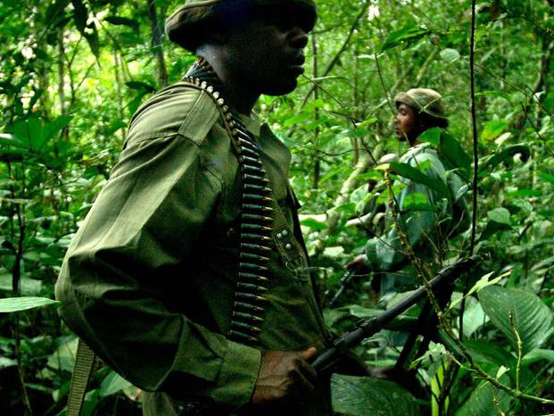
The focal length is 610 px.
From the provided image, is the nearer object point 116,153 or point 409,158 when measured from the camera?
point 409,158

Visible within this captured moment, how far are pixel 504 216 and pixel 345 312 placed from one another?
2.17 meters

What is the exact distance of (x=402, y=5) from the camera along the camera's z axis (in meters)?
6.52

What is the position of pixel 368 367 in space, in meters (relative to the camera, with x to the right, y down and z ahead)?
(0.35, 0.60, 2.30)

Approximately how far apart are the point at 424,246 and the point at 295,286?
233cm

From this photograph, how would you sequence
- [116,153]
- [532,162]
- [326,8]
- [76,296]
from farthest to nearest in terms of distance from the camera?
[326,8], [532,162], [116,153], [76,296]

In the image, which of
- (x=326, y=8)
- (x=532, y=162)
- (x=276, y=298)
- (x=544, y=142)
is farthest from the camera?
(x=326, y=8)

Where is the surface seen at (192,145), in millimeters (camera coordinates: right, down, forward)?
(-207, -154, 1502)

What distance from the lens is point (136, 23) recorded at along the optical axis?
11.0 ft

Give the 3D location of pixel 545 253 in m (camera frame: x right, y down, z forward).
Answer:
(2.09, 0.35, 4.70)

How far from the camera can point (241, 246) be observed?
5.23ft

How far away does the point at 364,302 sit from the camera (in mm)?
5421

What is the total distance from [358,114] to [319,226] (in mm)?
3389

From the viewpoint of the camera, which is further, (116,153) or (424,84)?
(424,84)

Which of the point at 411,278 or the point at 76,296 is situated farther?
the point at 411,278

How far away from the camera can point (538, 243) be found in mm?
3989

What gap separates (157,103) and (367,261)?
263cm

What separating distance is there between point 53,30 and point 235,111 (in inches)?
86.0

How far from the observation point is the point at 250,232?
5.22ft

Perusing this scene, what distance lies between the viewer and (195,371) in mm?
1442

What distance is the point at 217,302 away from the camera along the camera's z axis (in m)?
1.63

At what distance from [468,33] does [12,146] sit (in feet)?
8.22

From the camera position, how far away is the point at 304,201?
194 inches
